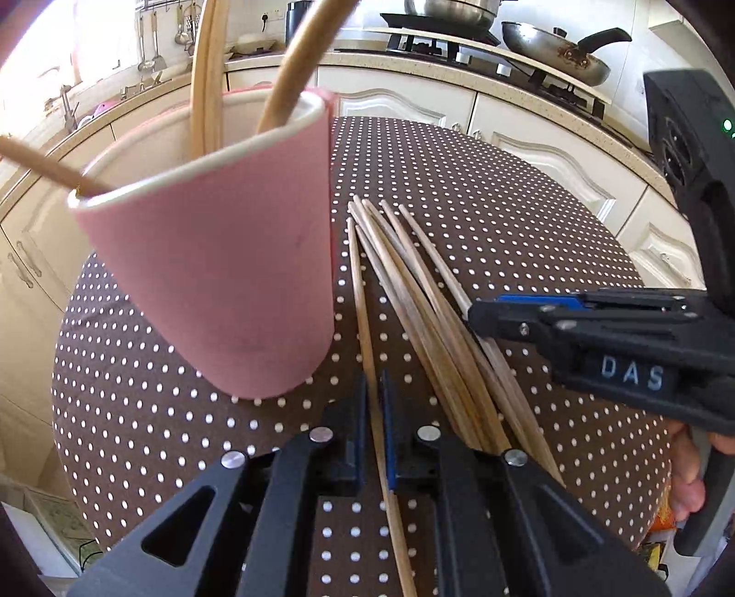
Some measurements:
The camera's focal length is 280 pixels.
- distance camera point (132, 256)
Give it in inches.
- ~2.0 in
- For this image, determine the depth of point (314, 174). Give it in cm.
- ~7.3 cm
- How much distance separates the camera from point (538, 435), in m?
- ~0.121 m
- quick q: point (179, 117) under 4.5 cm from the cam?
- no
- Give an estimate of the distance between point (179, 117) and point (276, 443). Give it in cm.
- ~15.7 cm
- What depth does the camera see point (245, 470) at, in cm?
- ~6.1 cm
